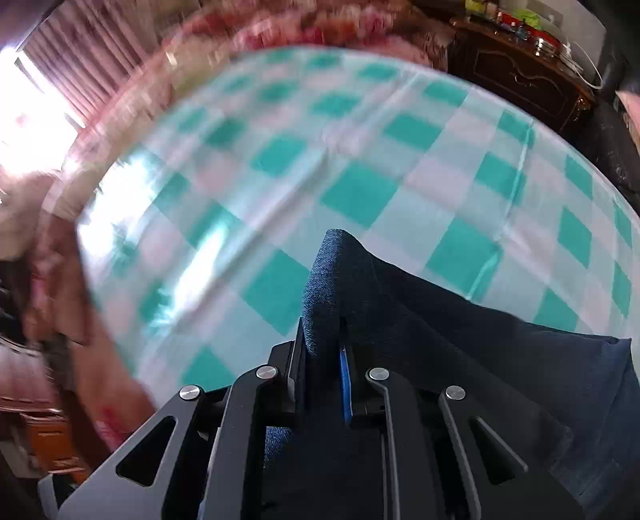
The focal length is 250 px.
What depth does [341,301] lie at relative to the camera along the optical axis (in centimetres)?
11.6

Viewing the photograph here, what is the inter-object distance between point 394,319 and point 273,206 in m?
0.156

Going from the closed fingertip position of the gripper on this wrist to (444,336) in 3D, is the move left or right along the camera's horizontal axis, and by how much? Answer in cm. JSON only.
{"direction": "right", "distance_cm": 8.4}

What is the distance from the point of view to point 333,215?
22.1 cm

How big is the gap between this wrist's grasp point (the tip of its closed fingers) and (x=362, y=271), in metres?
0.038

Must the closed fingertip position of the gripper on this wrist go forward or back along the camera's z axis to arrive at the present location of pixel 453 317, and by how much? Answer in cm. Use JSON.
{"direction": "forward", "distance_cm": 2.5}

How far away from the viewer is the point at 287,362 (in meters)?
0.086

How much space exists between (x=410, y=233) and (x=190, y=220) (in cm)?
24.1

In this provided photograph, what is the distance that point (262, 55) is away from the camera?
1.288 ft

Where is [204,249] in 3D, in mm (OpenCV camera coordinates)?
(-126, -13, 241)

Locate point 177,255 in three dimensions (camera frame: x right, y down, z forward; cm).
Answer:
(-16.7, -0.8, 24.8)

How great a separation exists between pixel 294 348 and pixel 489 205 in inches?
8.49

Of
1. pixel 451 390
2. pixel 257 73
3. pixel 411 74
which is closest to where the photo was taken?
pixel 451 390

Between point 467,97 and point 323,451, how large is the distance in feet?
1.449

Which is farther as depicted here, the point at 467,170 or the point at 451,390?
the point at 467,170

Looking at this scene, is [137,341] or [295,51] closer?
[137,341]

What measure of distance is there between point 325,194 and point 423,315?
0.141 meters

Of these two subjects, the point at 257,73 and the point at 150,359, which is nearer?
the point at 150,359

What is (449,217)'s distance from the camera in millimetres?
196

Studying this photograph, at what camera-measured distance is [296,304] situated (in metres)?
0.201

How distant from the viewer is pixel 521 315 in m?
0.153

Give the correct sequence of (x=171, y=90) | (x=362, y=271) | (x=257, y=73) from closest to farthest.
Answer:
(x=362, y=271) < (x=257, y=73) < (x=171, y=90)

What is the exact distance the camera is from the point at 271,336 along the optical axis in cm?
19.6

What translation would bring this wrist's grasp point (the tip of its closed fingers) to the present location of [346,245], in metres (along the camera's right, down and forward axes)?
(0.012, -0.046, 0.004)

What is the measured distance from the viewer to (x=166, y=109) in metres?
0.431

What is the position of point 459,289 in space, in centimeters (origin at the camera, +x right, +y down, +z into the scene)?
(11.0, 2.2, 17.5)

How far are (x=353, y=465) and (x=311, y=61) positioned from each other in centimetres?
56.7
